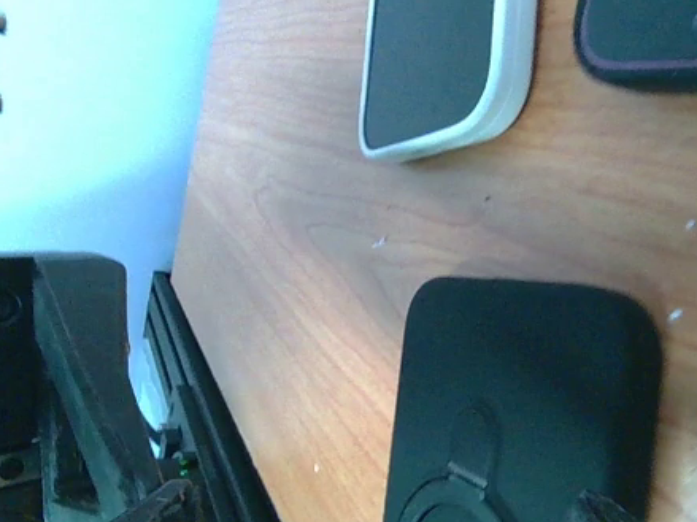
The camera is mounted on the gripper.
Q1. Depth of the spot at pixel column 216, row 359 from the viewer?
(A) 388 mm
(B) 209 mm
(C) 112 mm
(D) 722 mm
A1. (A)

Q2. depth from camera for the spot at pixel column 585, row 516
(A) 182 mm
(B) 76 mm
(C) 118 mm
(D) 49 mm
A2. (B)

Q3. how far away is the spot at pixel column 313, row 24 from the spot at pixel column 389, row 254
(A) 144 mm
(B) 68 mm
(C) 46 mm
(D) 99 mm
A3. (A)

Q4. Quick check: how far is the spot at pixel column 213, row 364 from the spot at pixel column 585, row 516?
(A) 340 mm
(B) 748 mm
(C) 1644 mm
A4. (A)

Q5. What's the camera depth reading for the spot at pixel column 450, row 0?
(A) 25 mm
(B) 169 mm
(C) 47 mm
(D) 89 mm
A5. (B)

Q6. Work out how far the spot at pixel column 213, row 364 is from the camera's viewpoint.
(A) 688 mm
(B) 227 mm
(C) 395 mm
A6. (C)

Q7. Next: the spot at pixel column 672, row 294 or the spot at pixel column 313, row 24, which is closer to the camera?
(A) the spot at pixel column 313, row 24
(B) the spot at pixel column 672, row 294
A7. (B)

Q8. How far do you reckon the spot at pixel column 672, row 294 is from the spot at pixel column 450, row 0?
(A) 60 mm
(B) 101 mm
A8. (B)

